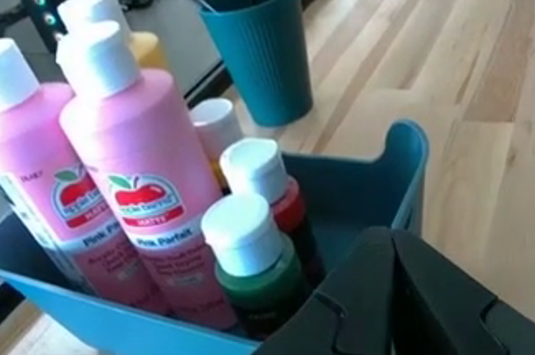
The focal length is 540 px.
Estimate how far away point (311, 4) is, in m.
0.678
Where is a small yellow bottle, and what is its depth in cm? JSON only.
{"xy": [96, 7], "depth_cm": 24.7}
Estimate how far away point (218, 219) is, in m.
0.203
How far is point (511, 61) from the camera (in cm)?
46.2
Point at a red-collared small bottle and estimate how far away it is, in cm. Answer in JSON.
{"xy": [252, 165], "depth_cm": 22.8}
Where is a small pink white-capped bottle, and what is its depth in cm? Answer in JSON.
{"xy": [125, 117], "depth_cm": 20.8}
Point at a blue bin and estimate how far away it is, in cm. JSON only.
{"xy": [362, 193], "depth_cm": 30.8}
